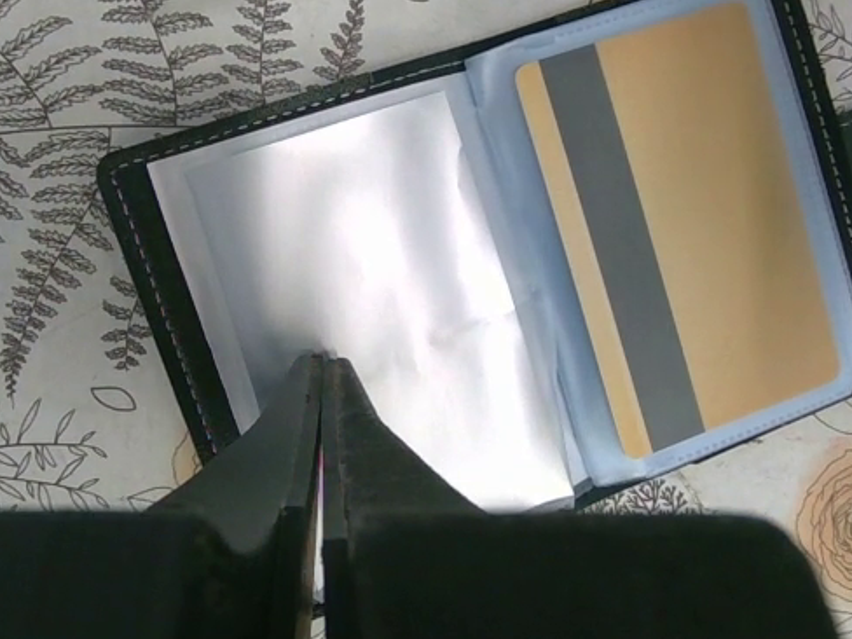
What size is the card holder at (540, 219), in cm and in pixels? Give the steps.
Physical size ~ 15.3 cm
Edges: (171, 379), (848, 169)
Size in pixels = sqrt((848 - 171)**2 + (379 - 169)**2) = 709 px
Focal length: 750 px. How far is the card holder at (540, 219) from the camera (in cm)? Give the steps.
Distance from the camera = focal length * physical size / size in pixels = 750 * 15.3 / 709 = 16.2 cm
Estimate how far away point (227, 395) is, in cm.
14.8
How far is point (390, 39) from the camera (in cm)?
15.9
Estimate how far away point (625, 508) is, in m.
0.171
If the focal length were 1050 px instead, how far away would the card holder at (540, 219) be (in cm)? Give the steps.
Distance from the camera = focal length * physical size / size in pixels = 1050 * 15.3 / 709 = 22.7 cm
